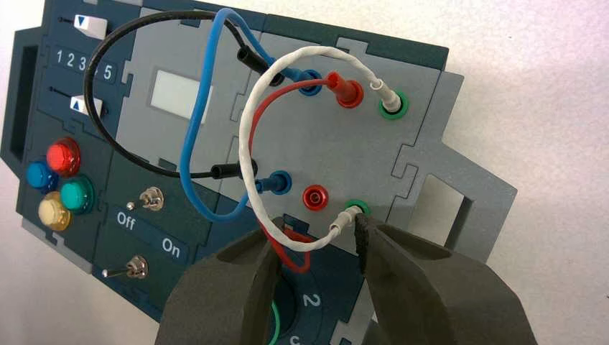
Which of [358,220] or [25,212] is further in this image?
[25,212]

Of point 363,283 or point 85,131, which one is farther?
point 85,131

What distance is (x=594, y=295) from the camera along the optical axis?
0.621 feet

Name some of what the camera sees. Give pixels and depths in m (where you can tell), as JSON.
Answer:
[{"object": "white wire", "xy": [244, 137]}, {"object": "empty red socket", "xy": [315, 197], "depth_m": 0.164}, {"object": "red wire", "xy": [263, 107]}]

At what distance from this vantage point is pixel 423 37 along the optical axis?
0.713 ft

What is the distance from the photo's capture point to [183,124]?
198 millimetres

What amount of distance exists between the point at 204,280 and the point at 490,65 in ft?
0.725

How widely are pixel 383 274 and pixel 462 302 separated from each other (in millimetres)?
42

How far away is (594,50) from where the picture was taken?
0.600 feet

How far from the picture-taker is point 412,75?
143mm

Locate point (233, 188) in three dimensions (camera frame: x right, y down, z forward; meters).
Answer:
(-0.041, 0.009, 0.186)

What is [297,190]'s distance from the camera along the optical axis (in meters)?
0.169

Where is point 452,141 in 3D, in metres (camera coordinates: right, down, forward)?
(0.107, -0.023, 0.214)

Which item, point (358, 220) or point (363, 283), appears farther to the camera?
point (363, 283)

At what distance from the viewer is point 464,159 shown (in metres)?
0.137

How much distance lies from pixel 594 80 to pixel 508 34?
0.056 metres

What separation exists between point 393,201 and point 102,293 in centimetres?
38.7

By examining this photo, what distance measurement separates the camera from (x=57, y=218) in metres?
0.245
